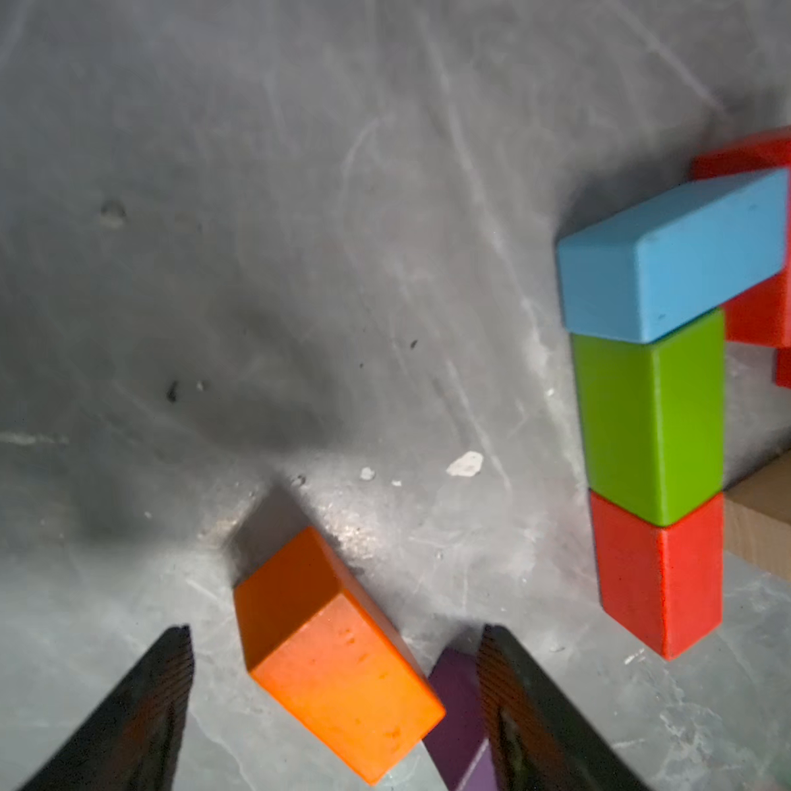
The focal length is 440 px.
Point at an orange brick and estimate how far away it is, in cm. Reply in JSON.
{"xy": [331, 660], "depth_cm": 10.9}
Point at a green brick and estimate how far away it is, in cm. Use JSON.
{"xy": [652, 388], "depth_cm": 12.9}
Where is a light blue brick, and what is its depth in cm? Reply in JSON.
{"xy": [678, 254], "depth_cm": 11.9}
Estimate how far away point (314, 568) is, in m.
0.12
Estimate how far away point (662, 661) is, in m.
0.22
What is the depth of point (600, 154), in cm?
13.6
